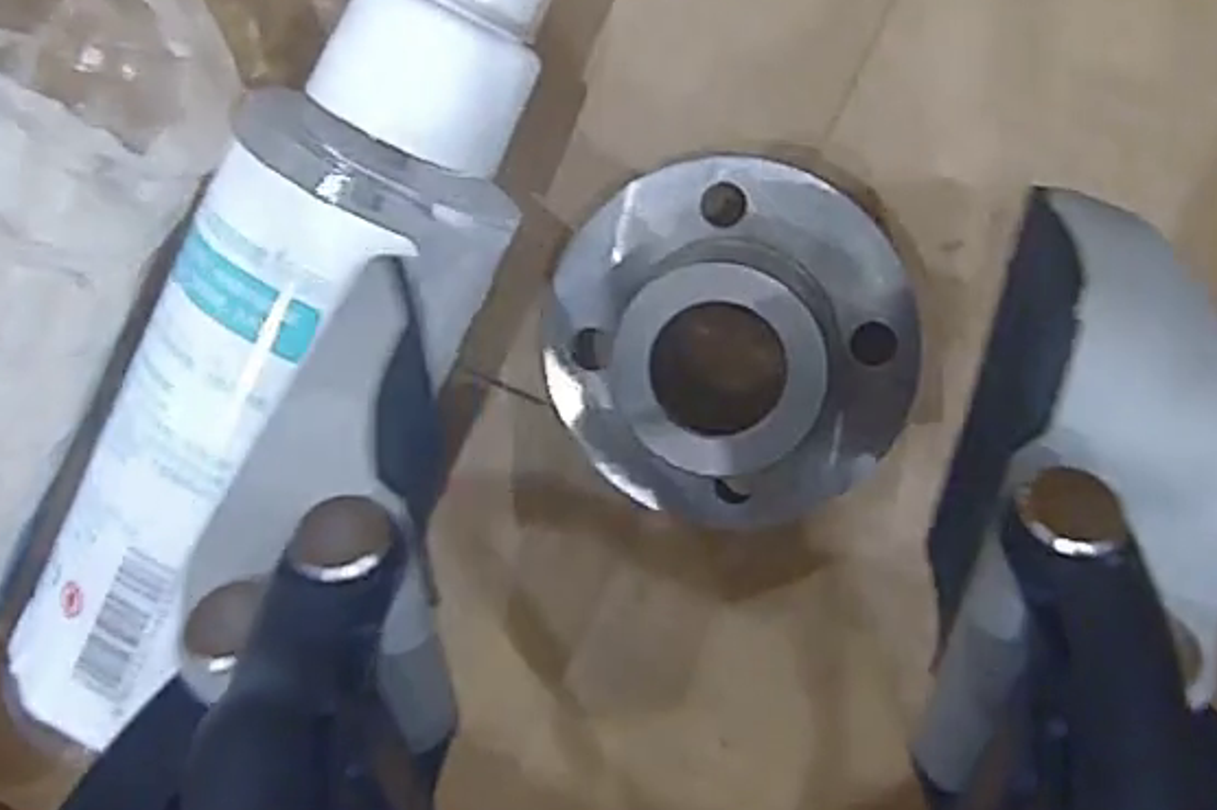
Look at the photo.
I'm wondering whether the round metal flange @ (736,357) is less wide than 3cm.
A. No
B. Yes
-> A. No
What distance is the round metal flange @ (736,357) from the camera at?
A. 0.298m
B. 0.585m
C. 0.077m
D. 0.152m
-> D. 0.152m
